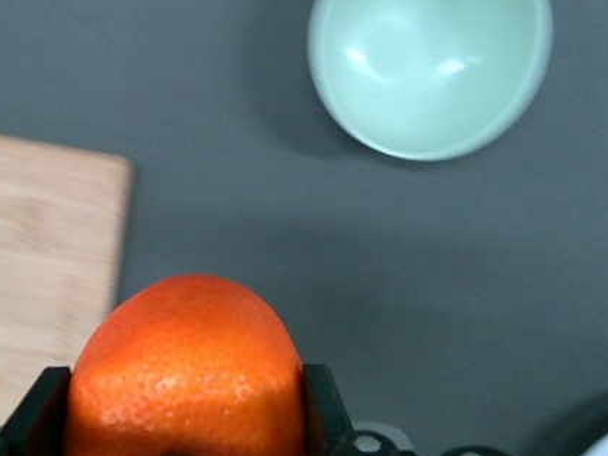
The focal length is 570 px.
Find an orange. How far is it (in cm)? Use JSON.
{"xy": [182, 399], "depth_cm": 12.7}
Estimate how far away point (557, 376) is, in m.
0.43
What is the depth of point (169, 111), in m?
0.37
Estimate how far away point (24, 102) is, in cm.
36.8
